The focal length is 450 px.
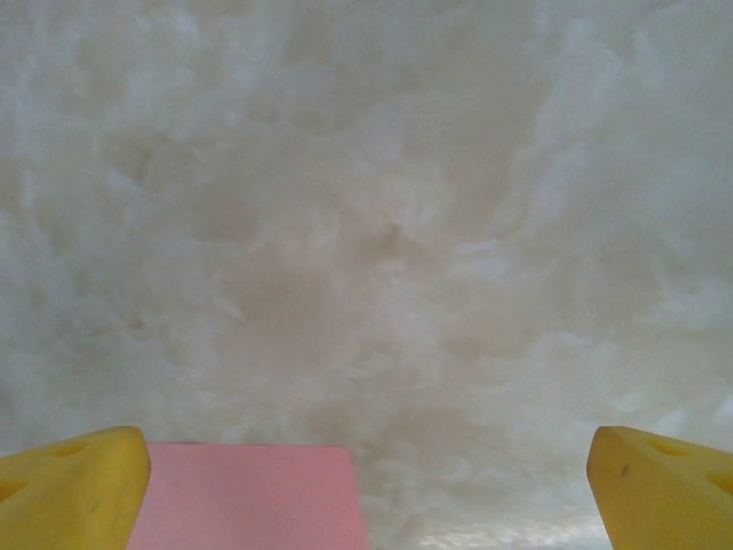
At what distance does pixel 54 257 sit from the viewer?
10.65 inches

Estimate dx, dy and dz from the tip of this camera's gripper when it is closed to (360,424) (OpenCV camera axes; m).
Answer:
(-0.003, 0.023, 0.088)

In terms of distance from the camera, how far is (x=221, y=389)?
0.215m

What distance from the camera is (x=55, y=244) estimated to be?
269 mm

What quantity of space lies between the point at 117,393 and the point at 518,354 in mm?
223

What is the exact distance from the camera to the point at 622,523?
8.3cm

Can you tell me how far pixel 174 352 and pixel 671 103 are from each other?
227mm

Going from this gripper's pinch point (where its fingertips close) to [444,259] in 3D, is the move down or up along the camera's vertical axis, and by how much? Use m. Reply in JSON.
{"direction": "up", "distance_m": 0.042}

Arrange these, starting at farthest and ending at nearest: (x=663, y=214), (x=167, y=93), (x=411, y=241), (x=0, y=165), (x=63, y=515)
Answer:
(x=0, y=165)
(x=167, y=93)
(x=411, y=241)
(x=663, y=214)
(x=63, y=515)

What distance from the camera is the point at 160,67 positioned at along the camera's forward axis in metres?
0.213

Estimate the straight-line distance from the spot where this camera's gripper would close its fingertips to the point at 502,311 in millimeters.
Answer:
77

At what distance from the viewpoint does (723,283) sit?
122 millimetres

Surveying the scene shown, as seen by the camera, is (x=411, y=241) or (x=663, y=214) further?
(x=411, y=241)

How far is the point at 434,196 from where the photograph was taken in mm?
158

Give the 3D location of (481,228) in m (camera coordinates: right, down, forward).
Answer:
(0.039, -0.017, 0.151)

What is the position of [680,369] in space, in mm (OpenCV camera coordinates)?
(91, 26, 129)

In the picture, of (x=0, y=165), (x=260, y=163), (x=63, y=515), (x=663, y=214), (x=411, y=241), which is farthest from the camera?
(x=0, y=165)

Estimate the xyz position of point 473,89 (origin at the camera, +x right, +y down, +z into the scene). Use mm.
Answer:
(35, -63, 148)

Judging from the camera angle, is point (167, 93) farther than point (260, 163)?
Yes

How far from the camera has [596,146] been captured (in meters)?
0.133

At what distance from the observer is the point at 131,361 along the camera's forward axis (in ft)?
0.807

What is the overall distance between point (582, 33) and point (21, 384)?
0.375 m

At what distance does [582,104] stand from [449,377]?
3.86 inches

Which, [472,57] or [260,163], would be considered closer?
[472,57]

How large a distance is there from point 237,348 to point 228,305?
0.021m

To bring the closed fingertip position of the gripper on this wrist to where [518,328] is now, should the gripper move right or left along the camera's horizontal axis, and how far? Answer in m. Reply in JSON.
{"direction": "right", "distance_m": 0.050}

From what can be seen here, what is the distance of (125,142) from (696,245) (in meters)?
0.249
